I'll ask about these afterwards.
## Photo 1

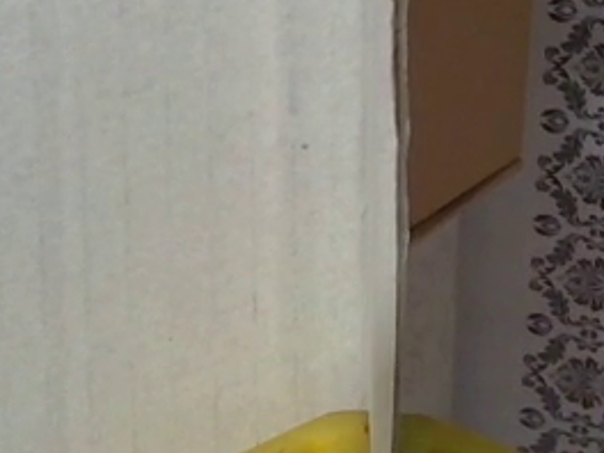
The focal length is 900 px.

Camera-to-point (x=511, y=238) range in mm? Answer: 505 mm
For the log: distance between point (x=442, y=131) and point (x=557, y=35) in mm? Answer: 200 mm
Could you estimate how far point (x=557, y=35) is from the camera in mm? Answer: 459 mm
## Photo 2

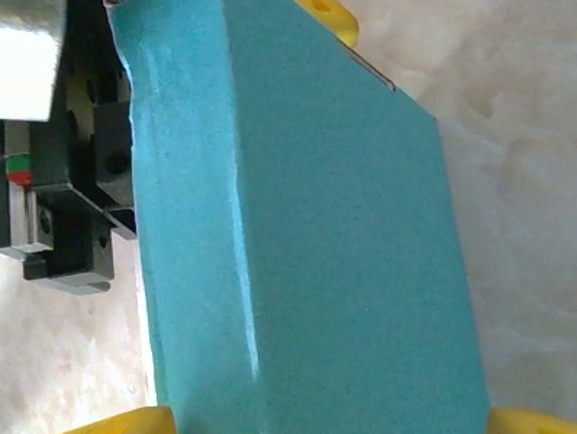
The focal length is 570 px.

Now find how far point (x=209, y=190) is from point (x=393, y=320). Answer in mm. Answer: 54 mm
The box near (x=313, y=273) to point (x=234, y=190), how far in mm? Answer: 22 mm
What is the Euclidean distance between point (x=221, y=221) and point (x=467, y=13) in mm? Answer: 153 mm
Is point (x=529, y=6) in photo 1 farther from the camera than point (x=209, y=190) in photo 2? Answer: yes
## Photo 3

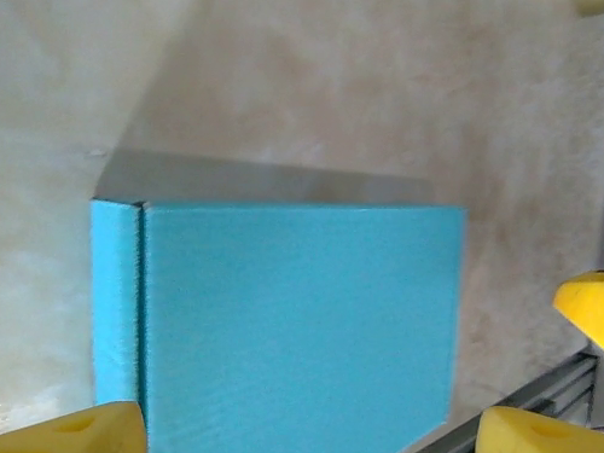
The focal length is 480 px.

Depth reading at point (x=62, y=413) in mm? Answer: 147 mm
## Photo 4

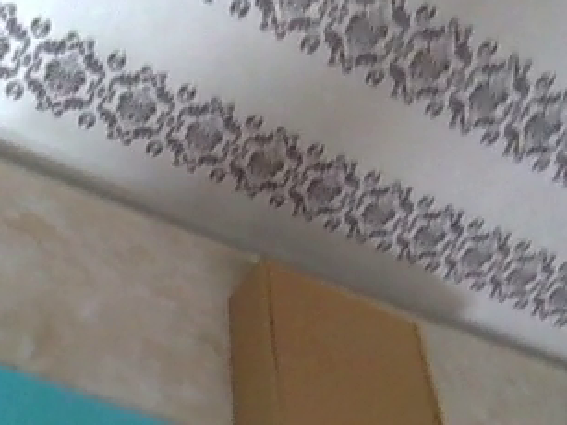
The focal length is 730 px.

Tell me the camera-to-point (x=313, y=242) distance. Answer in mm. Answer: 687 mm
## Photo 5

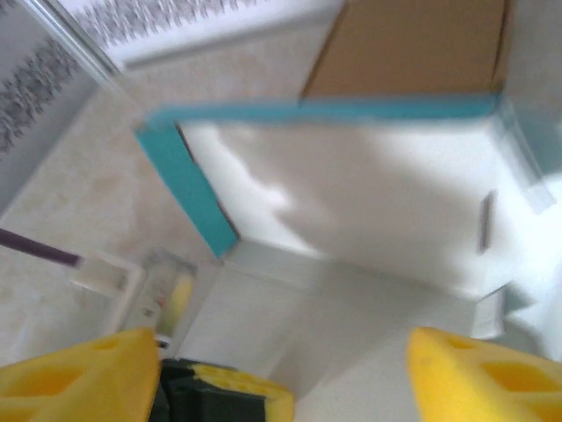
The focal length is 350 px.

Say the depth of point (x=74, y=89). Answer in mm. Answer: 688 mm
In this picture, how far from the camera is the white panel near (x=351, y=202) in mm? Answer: 203 mm
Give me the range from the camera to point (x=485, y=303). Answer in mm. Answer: 200 mm
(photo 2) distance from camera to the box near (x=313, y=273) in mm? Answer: 100 mm
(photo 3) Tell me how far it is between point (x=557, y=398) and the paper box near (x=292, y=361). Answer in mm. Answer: 511 mm
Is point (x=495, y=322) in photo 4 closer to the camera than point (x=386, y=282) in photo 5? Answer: no
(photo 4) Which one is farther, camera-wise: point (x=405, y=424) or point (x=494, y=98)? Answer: point (x=494, y=98)
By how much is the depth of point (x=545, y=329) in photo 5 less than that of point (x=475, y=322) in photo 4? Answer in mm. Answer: 606 mm
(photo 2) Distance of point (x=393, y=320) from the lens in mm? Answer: 123 mm
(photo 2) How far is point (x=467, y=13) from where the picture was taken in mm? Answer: 201 mm
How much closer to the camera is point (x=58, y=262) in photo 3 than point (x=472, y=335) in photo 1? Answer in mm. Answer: 387 mm
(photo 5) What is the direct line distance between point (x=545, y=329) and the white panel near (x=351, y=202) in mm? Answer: 123 mm
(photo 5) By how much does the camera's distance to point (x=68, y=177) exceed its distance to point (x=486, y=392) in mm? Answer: 463 mm
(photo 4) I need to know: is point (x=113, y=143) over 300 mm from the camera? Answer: yes
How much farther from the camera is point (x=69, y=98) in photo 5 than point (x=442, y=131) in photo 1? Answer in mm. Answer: 389 mm
